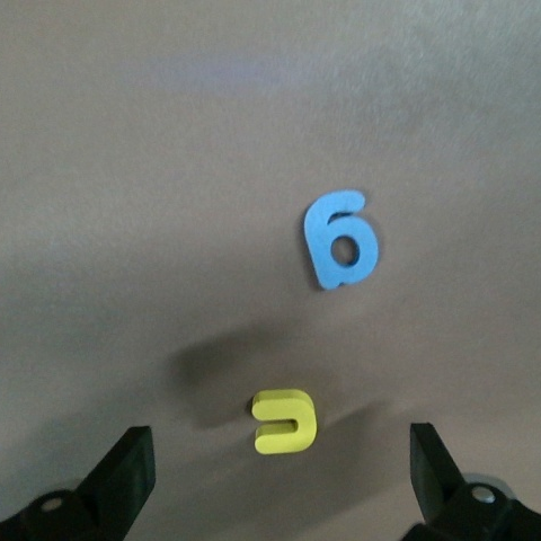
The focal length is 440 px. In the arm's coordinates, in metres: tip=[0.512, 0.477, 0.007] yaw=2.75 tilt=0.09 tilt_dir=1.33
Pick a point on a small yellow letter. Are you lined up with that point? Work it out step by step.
Small yellow letter: at (283, 422)
Spot straight below the gripper: (283, 423)
Offset right in the picture ≈ 0.000 m
Offset up in the picture ≈ -0.002 m
Picture right, in the arm's axes = (cos(yaw), sin(yaw)) = (cos(2.75), sin(2.75)) = (-0.924, 0.382)
Picture up, in the arm's axes = (-sin(yaw), cos(yaw)) = (-0.382, -0.924)
Move = offset right × picture right + offset up × picture up = 0.000 × (-0.924, 0.382) + (-0.002) × (-0.382, -0.924) = (0.001, 0.002) m
New position = tip + move = (0.512, 0.477) + (0.001, 0.002) = (0.513, 0.479) m
Length of the move = √(0.001² + 0.002²) = 0.002 m
Lined up (within 0.02 m)? 0.002 < 0.02, so yes
